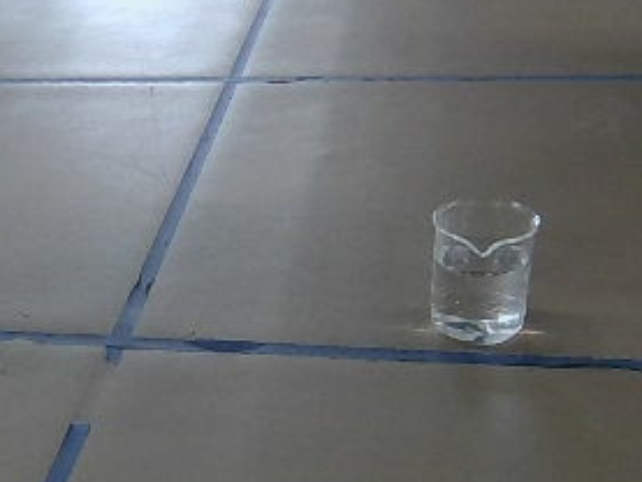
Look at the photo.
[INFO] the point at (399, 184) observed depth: 72 centimetres
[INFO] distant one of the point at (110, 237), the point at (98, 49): the point at (98, 49)
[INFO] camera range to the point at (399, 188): 72 centimetres
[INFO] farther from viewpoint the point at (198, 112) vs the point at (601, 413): the point at (198, 112)
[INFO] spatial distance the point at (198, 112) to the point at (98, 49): 19 centimetres
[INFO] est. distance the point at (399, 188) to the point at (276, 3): 45 centimetres
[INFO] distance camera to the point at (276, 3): 111 centimetres
